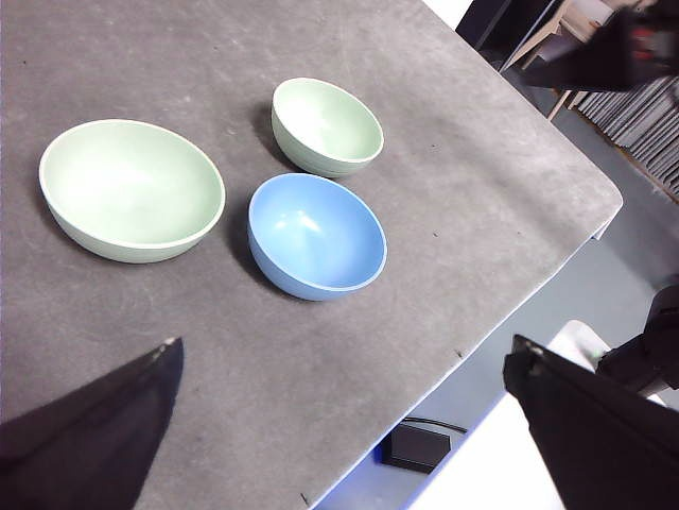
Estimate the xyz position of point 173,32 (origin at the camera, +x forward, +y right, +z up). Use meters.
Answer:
(0.621, -0.223, 0.286)

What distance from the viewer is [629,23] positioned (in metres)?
0.348

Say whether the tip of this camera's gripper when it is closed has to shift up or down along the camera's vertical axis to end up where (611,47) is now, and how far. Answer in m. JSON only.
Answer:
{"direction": "up", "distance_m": 0.182}

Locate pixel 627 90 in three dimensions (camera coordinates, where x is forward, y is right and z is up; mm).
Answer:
(356, 206, 121)

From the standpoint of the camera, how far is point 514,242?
2.191ft

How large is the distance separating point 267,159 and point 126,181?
6.64 inches

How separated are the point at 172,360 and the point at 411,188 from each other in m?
0.566

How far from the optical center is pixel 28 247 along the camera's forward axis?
37.8cm

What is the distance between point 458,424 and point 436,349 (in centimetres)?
41.7

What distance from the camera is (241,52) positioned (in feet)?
2.169

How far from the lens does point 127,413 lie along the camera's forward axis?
84 millimetres

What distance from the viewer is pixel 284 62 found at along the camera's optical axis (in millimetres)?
696

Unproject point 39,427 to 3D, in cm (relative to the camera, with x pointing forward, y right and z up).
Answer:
(6.8, -4.3, -2.4)

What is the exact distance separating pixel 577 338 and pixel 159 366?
1.979ft

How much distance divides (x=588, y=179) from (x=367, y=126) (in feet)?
1.654

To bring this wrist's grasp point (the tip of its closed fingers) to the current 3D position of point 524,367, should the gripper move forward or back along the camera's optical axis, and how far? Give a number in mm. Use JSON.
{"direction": "back", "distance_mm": 30}

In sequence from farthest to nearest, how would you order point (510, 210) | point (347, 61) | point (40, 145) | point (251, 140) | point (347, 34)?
point (347, 34), point (347, 61), point (510, 210), point (251, 140), point (40, 145)

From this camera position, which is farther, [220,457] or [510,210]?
[510,210]

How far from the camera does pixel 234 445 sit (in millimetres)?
88

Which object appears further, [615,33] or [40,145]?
[40,145]

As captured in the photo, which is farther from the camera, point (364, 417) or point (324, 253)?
point (324, 253)

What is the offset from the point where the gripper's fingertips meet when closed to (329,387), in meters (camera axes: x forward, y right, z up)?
(0.284, -0.015, -0.087)

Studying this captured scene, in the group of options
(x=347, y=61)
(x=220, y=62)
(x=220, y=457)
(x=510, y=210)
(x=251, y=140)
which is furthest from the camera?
(x=347, y=61)

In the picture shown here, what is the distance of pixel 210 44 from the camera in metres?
0.642

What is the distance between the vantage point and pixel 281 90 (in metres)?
0.567

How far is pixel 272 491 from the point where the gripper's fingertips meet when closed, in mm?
264

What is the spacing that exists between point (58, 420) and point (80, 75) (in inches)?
21.28
